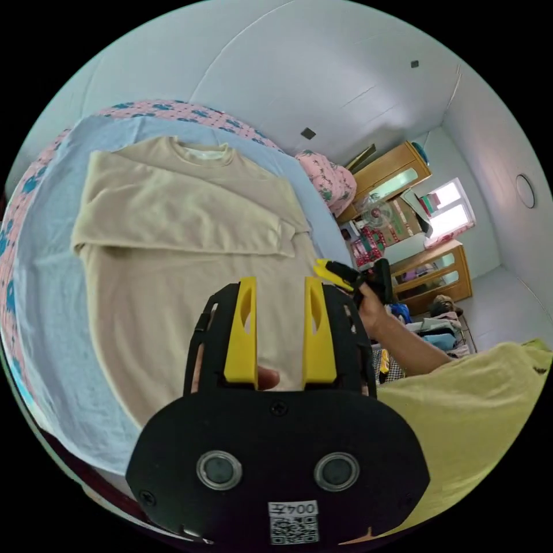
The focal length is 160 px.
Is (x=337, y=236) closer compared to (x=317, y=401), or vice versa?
(x=317, y=401)

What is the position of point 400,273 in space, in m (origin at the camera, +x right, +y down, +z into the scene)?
(2.381, -0.140, 2.637)

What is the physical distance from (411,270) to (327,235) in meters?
2.967

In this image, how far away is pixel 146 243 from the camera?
0.239 m

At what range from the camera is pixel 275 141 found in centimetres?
116.2

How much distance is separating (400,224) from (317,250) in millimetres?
2512

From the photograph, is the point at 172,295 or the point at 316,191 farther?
the point at 316,191

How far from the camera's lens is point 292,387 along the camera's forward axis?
1.111ft

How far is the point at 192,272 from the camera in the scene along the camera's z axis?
0.967 feet

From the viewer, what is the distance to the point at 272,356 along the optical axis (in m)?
0.342

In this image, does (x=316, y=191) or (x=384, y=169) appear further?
(x=384, y=169)

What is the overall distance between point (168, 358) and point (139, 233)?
0.225 metres

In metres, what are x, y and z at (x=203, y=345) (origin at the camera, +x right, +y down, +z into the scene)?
(-0.038, 0.033, 0.073)

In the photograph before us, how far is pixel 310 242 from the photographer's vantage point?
0.584 m

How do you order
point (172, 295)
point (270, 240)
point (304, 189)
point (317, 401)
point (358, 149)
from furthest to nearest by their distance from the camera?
point (358, 149)
point (304, 189)
point (270, 240)
point (172, 295)
point (317, 401)

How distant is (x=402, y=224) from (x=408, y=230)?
0.131 meters

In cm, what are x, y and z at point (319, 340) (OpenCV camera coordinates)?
(2.1, 2.9, 7.6)

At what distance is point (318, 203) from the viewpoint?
807 millimetres

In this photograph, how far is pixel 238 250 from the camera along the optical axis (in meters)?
0.381

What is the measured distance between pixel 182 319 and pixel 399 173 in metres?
3.222

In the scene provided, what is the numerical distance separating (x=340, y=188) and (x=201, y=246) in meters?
1.807

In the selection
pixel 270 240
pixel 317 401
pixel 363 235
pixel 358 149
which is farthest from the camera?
pixel 363 235

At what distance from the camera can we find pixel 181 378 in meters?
0.216
